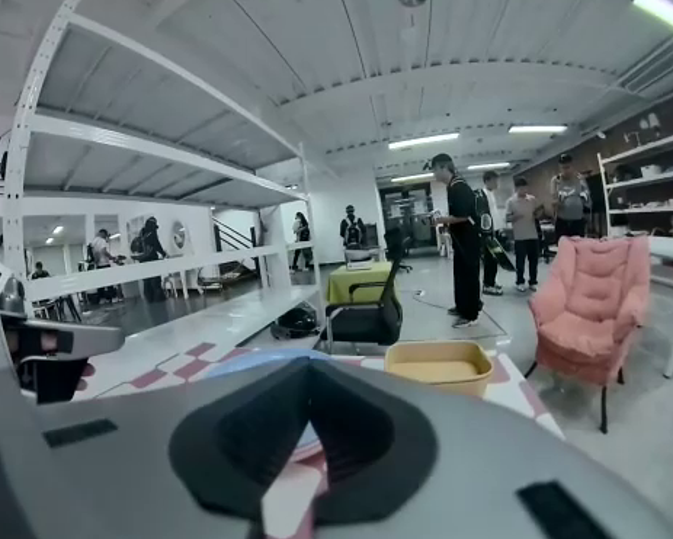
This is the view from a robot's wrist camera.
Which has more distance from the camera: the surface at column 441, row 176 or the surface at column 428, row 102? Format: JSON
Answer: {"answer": "surface at column 428, row 102"}
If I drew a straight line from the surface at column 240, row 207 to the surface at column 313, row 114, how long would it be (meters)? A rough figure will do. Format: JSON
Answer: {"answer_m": 2.0}
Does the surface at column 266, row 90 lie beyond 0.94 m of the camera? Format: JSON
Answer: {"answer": true}
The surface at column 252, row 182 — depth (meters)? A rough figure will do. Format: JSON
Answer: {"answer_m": 1.1}
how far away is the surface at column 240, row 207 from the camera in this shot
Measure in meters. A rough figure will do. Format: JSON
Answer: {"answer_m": 1.8}
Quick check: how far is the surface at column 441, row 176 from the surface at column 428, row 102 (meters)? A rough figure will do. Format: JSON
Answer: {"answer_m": 1.7}
